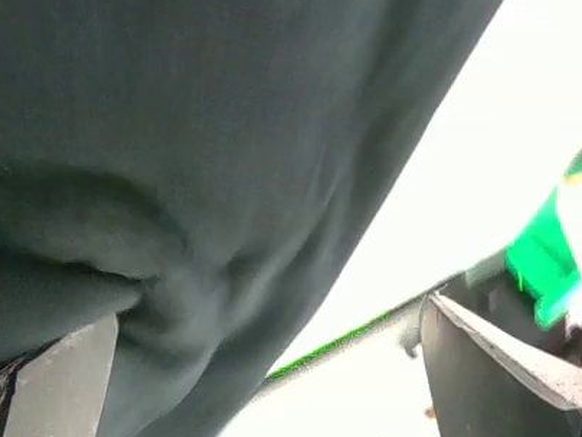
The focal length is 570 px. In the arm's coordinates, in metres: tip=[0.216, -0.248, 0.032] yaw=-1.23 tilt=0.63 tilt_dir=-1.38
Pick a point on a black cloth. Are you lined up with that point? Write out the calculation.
Black cloth: pixel (143, 104)
Where the gripper would land if it went straight down: (223, 257)
Error right in the image ≈ -0.011 m
Error up in the image ≈ 0.060 m
Image right, in the arm's axes = (cos(yaw), sin(yaw)) = (cos(-1.23), sin(-1.23)) = (0.334, -0.942)
Image up, in the arm's axes = (-sin(yaw), cos(yaw)) = (0.942, 0.334)
Move = error right × image right + error up × image up = -0.011 × (0.334, -0.942) + 0.060 × (0.942, 0.334) = (0.053, 0.030) m
New position = tip + move = (0.216, -0.248) + (0.053, 0.030) = (0.269, -0.218) m
Distance to move = √(0.053² + 0.030²) = 0.061 m
Lined up (within 0.02 m)? 0.061 ≥ 0.02, so no
